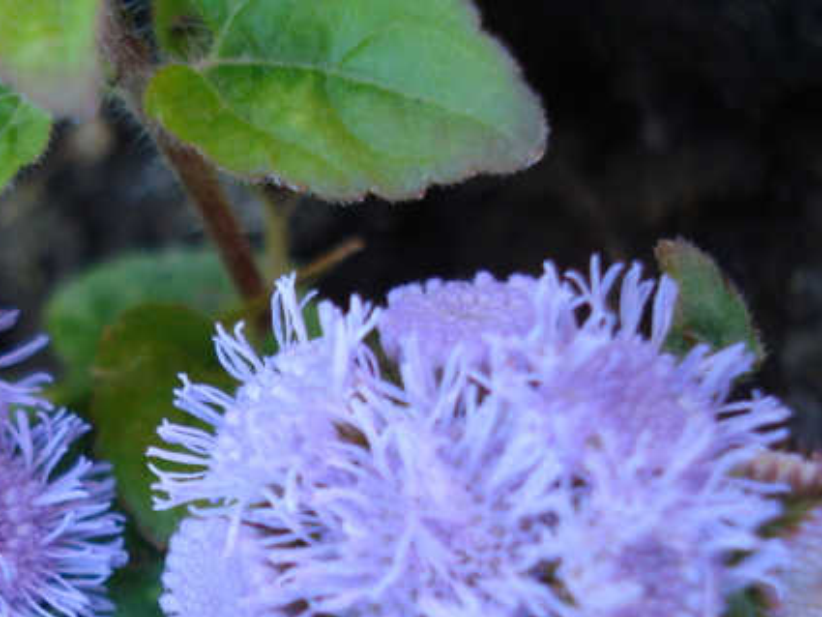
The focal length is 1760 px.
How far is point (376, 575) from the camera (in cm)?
7.2
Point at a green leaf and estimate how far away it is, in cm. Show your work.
Pixel: (147, 395)
Edge pixels: (144, 534), (163, 304)
Span in pixels = sqrt((163 - 144)**2 + (534 - 304)**2) = 231 px
True span ~ 1.3 cm
Distance from the camera = focal length * true span / span in pixels = 1760 * 1.3 / 231 = 9.9 cm
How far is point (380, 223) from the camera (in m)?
0.12
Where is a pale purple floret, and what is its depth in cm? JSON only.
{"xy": [474, 550], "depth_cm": 7.1}
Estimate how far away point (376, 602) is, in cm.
7.2
